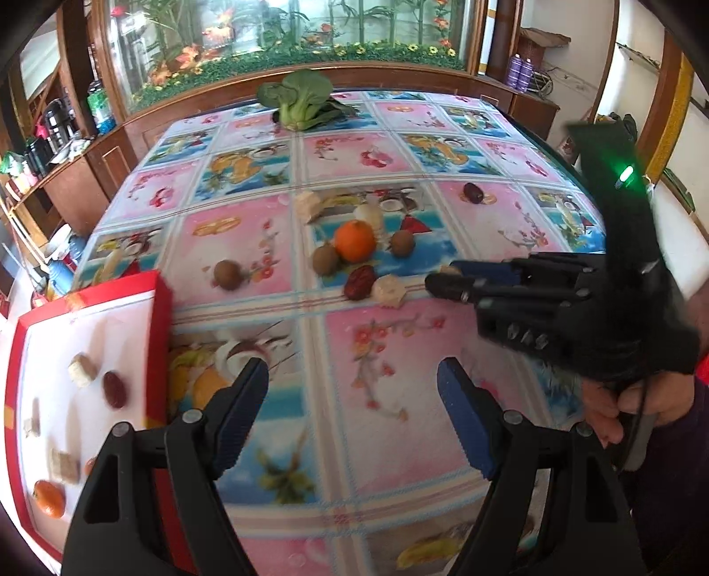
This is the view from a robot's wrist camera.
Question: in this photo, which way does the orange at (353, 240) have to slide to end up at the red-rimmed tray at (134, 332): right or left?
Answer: left

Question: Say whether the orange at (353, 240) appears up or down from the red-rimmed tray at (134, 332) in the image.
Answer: up

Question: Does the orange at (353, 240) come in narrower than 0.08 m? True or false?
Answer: true

